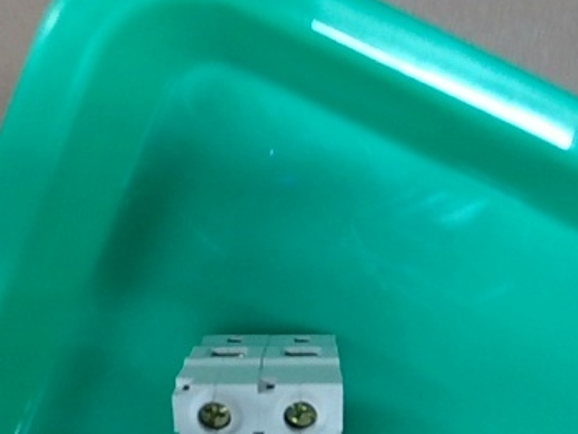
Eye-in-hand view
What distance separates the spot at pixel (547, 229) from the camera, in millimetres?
I'd estimate 168 millimetres.
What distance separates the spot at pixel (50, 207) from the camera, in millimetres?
It's roughly 153 millimetres from the lens.
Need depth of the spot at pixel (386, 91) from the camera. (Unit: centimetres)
About 15.0 centimetres from the camera.
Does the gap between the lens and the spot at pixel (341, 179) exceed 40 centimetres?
No.
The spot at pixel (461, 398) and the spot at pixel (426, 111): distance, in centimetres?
Around 8.0 centimetres, point to point.
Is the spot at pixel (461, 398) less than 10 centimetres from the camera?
No.
